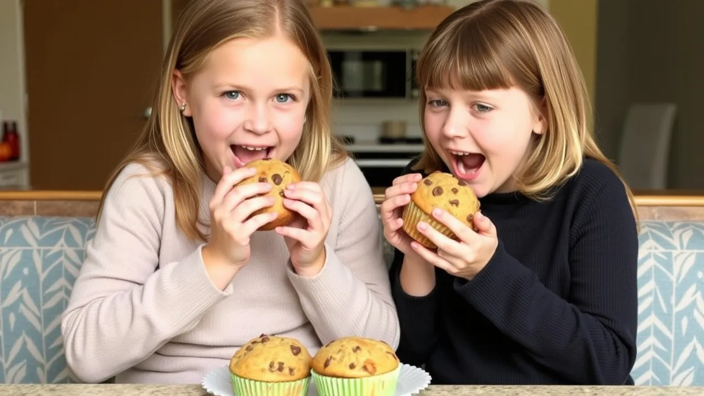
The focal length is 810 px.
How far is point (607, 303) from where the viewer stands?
1409mm

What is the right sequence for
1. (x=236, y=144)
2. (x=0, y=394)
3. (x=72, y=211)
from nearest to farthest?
1. (x=0, y=394)
2. (x=236, y=144)
3. (x=72, y=211)

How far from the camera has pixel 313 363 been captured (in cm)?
104

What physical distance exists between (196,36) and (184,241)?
38cm

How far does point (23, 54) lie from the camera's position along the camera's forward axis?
548cm

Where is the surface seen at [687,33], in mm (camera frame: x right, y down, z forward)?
(2391, -1175, 5797)

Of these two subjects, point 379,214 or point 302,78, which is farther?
point 379,214

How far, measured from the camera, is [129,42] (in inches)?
237

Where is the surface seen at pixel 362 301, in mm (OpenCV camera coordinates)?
(19, 186, 1454)

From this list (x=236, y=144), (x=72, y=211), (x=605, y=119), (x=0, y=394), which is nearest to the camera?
(x=0, y=394)

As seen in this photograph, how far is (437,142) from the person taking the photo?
1493mm

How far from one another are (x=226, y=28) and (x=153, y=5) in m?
4.81

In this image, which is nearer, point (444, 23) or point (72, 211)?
point (444, 23)

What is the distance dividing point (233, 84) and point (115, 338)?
0.47 m

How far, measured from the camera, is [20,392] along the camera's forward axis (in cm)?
101

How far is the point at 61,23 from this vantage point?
19.5ft

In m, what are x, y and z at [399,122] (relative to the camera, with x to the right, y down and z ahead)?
(0.35, -0.56, 5.96)

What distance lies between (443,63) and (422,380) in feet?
2.07

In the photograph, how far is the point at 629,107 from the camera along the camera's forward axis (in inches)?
270

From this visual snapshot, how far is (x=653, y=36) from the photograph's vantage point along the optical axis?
21.1ft

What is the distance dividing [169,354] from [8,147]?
403 centimetres

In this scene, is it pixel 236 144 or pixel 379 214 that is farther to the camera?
pixel 379 214

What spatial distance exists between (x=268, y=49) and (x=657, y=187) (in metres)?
4.92
